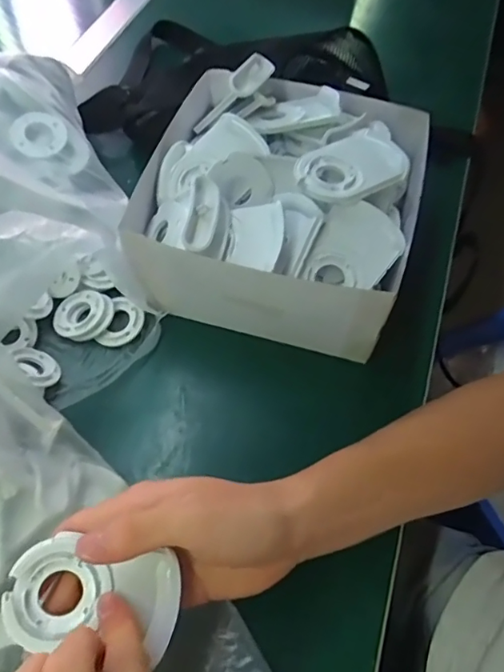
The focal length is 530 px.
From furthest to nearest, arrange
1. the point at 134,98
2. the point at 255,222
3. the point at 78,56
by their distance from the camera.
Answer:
the point at 78,56 > the point at 134,98 > the point at 255,222

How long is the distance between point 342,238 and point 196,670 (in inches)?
11.52

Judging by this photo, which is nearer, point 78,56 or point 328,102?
point 328,102

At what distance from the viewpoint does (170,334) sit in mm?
434

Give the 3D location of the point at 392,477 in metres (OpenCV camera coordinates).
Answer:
(0.082, 0.082, 0.306)

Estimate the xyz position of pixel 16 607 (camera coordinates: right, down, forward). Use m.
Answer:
(-0.114, 0.131, 0.255)

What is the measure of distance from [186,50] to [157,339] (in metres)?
0.425

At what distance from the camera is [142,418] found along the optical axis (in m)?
0.392

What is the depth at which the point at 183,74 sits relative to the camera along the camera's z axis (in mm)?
640

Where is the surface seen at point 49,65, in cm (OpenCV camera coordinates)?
(-19.5, -26.0, 50.6)

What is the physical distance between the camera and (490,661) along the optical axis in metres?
0.419

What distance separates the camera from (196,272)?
37.4 cm

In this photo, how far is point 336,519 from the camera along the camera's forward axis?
0.284 m

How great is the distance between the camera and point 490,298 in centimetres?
166.2

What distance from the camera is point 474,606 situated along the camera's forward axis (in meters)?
0.450

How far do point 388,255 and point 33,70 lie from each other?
364 mm

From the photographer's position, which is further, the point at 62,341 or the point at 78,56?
the point at 78,56

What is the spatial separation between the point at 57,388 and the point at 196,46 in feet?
1.535

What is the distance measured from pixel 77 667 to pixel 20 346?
0.260 meters

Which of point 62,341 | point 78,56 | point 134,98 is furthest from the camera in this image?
point 78,56

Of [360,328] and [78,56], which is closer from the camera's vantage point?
[360,328]

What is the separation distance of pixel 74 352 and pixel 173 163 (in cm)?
17.1

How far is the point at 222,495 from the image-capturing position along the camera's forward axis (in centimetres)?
26.2
